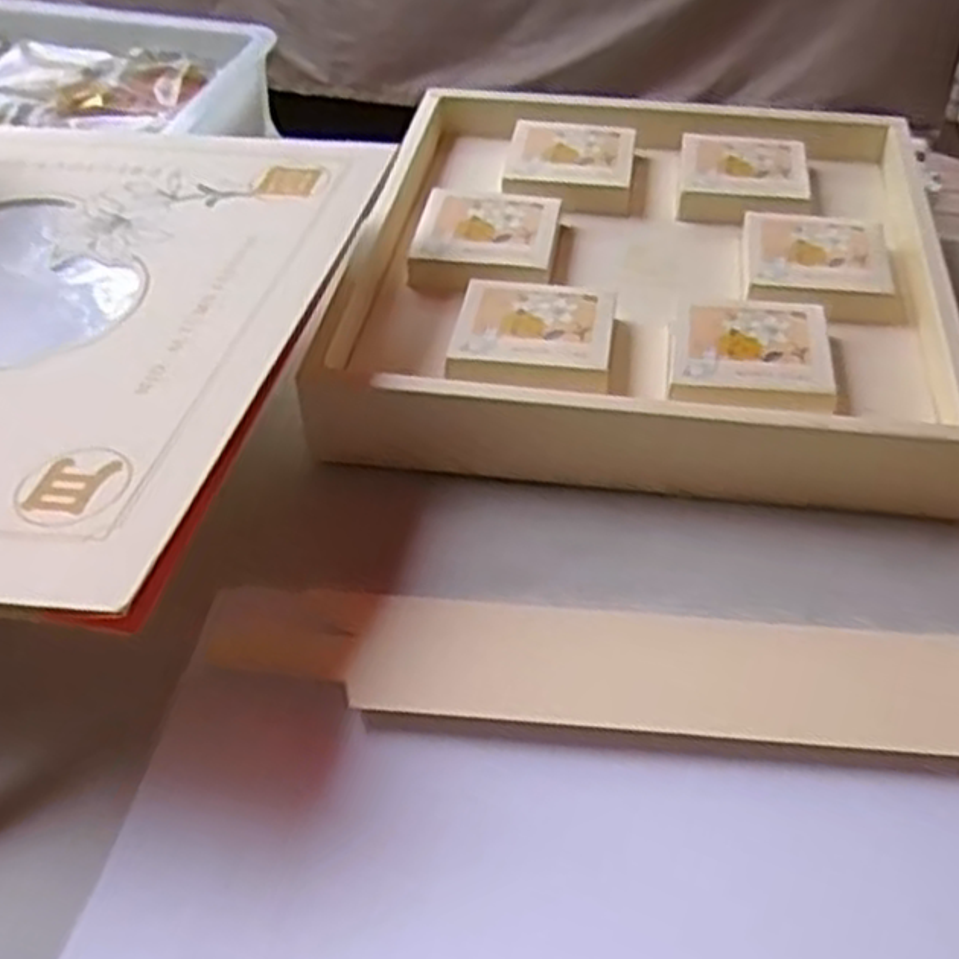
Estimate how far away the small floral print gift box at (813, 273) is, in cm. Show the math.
Edges: (742, 264), (893, 275)
Actual span ~ 9.2 cm
Span in the image = sqrt((893 - 742)**2 + (275 - 264)**2) = 151 px
Focal length ~ 1080 px
Distance from the camera = focal length * actual span / span in the image = 1080 * 9.2 / 151 = 65.8 cm
